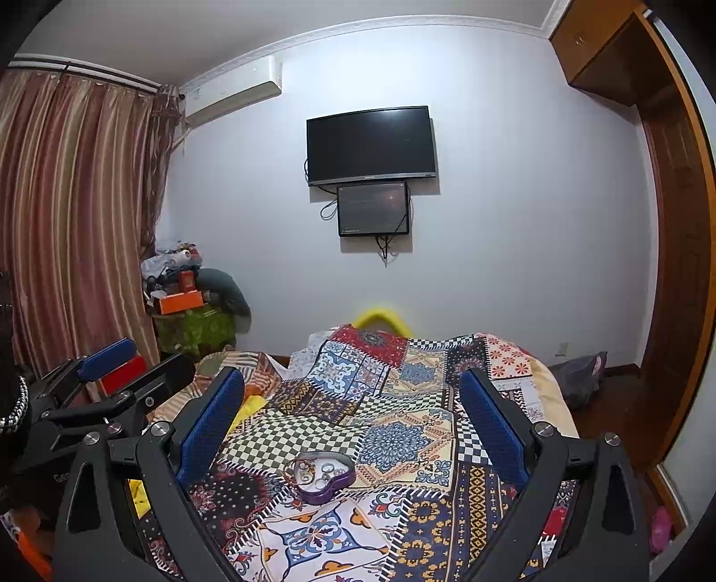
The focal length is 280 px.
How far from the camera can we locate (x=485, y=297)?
4.812 feet

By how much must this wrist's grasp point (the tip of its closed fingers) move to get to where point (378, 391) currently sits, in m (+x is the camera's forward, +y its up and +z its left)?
(0.583, -0.221, -0.078)

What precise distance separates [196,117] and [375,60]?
4.644 ft

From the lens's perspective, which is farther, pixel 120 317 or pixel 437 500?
pixel 120 317

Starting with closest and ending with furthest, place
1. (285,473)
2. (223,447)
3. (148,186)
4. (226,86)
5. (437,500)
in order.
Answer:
(437,500), (285,473), (223,447), (226,86), (148,186)

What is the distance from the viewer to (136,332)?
57.54 inches

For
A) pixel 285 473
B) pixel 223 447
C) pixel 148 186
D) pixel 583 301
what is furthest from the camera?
pixel 148 186

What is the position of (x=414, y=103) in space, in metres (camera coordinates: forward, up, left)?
(1.319, 1.143, -0.386)

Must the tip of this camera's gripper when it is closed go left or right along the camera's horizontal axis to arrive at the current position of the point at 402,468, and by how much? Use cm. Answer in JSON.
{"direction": "right", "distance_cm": 8.5}

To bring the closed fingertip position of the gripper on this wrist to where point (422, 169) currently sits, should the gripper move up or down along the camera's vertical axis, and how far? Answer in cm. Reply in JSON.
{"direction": "up", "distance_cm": 72.1}

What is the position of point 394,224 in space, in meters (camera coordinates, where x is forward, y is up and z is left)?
(1.440, 0.380, -0.246)

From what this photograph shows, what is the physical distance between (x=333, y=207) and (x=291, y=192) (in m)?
0.293

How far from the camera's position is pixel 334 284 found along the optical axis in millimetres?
1681

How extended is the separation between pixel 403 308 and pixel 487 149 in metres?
1.077

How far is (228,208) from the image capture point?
1.756 m

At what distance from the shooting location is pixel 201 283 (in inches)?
60.86

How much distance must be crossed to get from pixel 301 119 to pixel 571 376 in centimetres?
227.1

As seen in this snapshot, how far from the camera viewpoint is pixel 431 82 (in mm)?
1255

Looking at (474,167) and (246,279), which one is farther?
(246,279)

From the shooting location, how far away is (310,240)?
1660mm

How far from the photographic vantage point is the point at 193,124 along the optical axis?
1683 mm

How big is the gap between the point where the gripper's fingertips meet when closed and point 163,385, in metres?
0.097

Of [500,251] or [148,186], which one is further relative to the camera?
[148,186]

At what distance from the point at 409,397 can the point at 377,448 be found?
24.3 cm

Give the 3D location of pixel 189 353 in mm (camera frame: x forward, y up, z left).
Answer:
(1492, -358, 997)

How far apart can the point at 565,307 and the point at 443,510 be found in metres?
1.632

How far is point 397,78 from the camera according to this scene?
1297 mm
